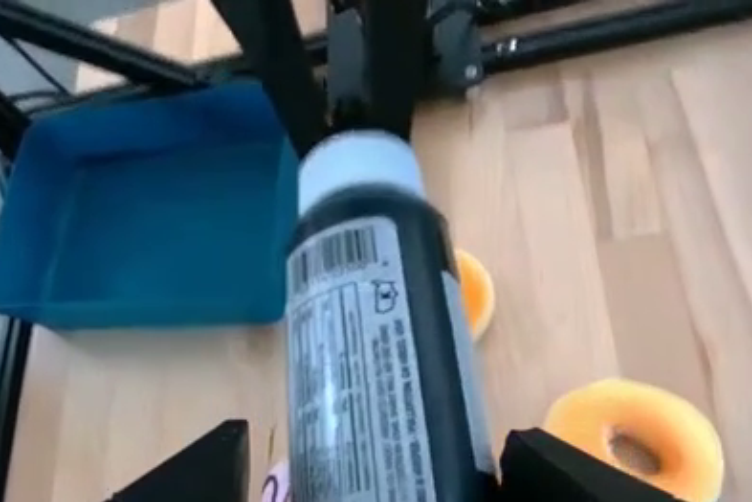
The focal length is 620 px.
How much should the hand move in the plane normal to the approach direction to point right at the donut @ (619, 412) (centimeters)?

16.3 centimetres right, 10.9 centimetres down

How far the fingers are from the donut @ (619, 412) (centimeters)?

30.0 centimetres

